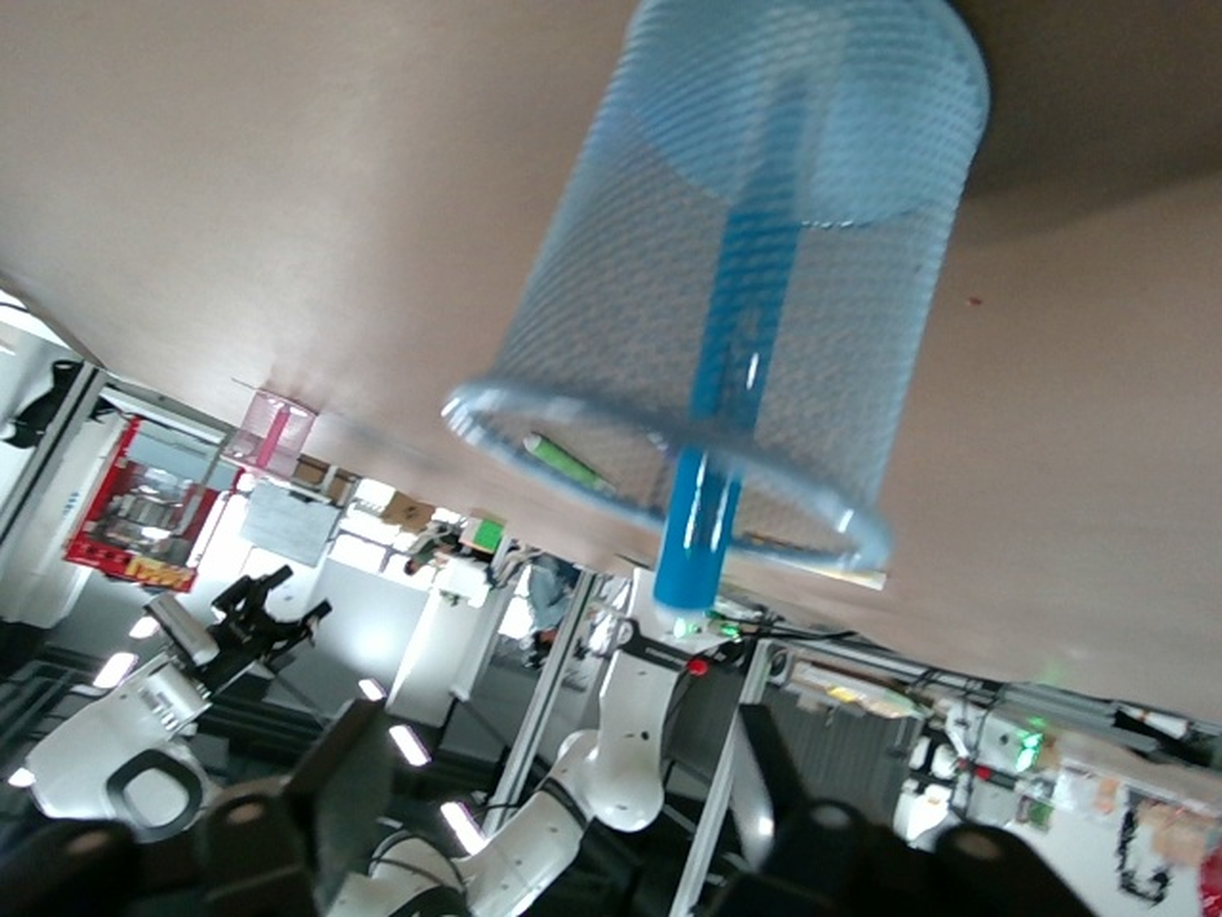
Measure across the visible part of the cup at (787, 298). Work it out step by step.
Real size ≈ 6.7 cm
Opposite edges: (543, 244), (924, 329)
Size in the image = √((924 − 543)² + (329 − 244)²) = 390 px
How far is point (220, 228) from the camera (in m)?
0.390
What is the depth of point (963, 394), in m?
0.270
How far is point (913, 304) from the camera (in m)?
0.122
